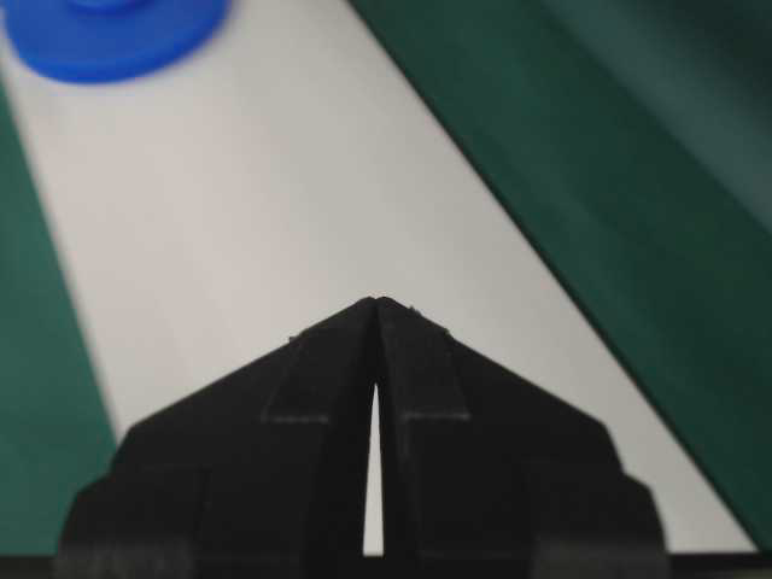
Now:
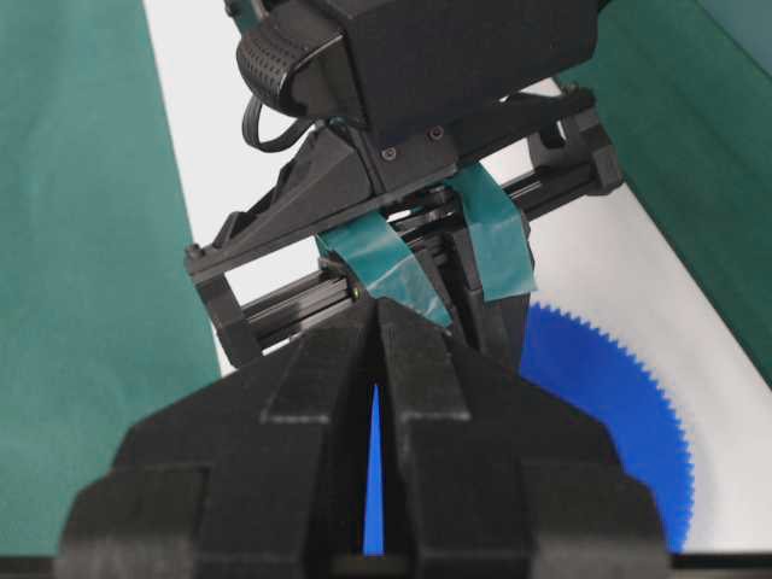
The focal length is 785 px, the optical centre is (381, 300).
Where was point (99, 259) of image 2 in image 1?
out of view
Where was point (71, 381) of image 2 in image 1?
out of view
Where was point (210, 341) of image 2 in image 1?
[107, 407]
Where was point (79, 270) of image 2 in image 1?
out of view
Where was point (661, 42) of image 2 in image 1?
[518, 72]
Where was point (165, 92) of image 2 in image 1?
[35, 146]
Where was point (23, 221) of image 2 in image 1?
out of view
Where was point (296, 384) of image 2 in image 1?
on the gripper
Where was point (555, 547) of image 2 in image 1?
on the gripper
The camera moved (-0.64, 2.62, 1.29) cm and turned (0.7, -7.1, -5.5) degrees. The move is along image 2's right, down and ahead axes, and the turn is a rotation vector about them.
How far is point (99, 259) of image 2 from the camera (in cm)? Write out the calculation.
In image 1: out of view, so can't triangulate
Depth ≈ 43.3 cm
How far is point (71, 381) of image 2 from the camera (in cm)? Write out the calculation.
In image 1: out of view, so can't triangulate
Depth ≈ 38.8 cm
